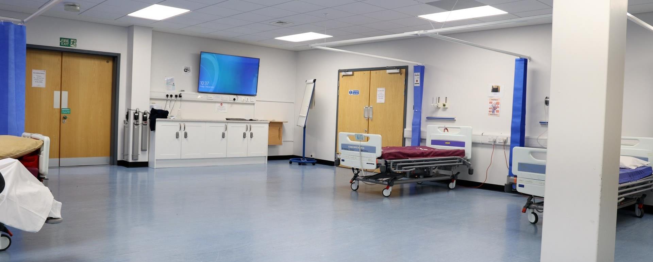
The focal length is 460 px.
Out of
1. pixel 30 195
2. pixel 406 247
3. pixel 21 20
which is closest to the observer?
pixel 30 195

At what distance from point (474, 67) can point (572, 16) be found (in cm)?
510

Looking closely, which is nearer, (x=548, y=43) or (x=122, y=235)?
(x=122, y=235)

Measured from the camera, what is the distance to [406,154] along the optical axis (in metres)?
6.67

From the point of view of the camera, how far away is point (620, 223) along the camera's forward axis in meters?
5.35

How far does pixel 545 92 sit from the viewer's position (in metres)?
6.95

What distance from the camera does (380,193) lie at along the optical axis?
6.87 meters

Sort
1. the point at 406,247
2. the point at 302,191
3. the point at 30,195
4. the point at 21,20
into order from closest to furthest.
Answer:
1. the point at 30,195
2. the point at 406,247
3. the point at 21,20
4. the point at 302,191

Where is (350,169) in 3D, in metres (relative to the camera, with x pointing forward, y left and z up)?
(9.78, -0.51, -0.81)

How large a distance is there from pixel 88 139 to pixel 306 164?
4415 mm

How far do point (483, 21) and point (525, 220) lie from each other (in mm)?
3262

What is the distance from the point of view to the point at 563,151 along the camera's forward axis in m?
2.85

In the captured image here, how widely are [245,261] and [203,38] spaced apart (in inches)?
288

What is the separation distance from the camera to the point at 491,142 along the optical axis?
750 centimetres

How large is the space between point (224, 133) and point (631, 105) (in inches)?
275

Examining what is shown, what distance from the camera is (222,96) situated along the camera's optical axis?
10023mm

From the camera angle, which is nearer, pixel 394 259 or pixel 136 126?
pixel 394 259

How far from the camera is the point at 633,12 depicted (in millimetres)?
6141

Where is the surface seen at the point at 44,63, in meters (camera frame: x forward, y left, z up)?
(8.10, 4.93, 1.19)

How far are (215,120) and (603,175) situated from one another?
25.2ft

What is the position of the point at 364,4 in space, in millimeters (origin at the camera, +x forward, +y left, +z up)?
(6234, -514, 1698)

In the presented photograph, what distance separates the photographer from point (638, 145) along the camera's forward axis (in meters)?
5.94

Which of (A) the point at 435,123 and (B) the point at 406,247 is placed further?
(A) the point at 435,123
